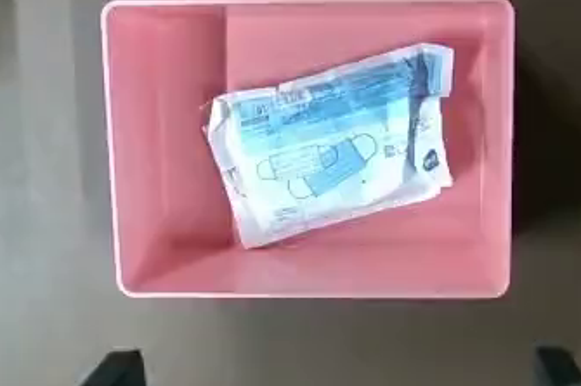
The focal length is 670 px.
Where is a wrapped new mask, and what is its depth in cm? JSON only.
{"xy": [330, 147], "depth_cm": 60.5}
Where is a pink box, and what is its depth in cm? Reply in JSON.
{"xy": [153, 255], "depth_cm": 60.4}
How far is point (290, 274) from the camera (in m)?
0.580
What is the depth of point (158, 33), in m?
0.605
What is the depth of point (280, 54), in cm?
62.2
